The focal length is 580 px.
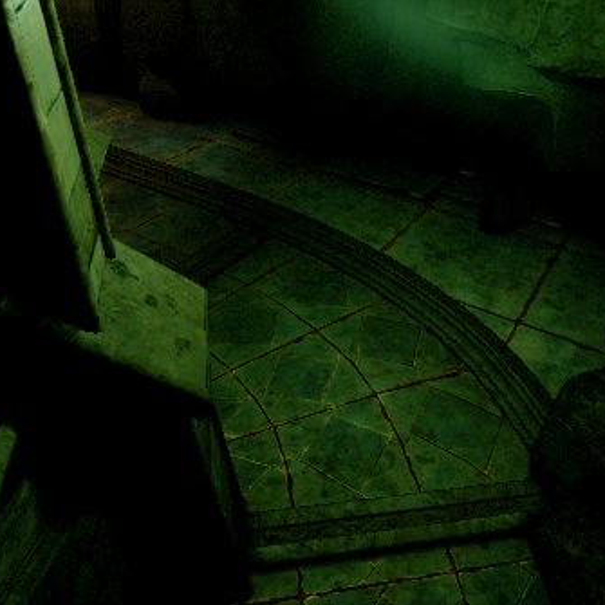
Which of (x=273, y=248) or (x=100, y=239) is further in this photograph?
(x=273, y=248)

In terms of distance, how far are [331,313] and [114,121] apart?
21.1ft

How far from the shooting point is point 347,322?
22.5ft

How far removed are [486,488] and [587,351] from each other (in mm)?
2224

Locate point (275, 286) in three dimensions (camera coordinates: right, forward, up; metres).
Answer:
(-0.31, 7.45, 0.19)

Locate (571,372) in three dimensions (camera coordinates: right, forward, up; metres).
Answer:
(2.83, 5.70, -0.74)

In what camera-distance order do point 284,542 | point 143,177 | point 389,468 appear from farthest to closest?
point 143,177 → point 389,468 → point 284,542

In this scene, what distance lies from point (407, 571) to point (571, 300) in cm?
410

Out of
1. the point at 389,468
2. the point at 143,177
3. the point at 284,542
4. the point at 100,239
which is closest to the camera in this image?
the point at 100,239

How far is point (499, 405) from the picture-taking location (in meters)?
5.67

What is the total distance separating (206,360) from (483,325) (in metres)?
4.10

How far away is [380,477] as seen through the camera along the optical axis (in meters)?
5.02

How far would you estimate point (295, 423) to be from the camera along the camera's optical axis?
219 inches

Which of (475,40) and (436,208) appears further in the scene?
(436,208)

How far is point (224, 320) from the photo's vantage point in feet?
22.6

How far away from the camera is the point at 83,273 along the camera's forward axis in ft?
8.42

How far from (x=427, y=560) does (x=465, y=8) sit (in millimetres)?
6458

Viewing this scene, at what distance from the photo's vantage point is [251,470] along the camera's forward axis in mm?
5136

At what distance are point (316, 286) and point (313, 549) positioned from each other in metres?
3.72

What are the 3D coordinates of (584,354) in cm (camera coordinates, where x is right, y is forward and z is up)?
(308, 594, -57)

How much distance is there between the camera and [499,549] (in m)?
4.40

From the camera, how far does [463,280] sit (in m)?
7.10

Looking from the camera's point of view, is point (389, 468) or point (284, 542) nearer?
point (284, 542)
